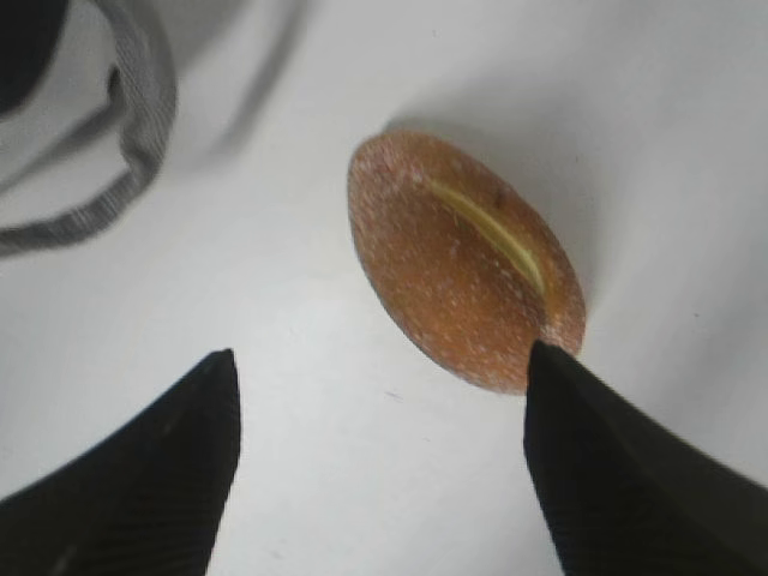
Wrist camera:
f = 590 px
Q1. With 5.3 inches more along my pointing direction, would I still be short of the bread at x=467, y=258?
A1. No

Q2. Does the direction the gripper faces take it within 2 inches of the bread at x=467, y=258?
A2. Yes

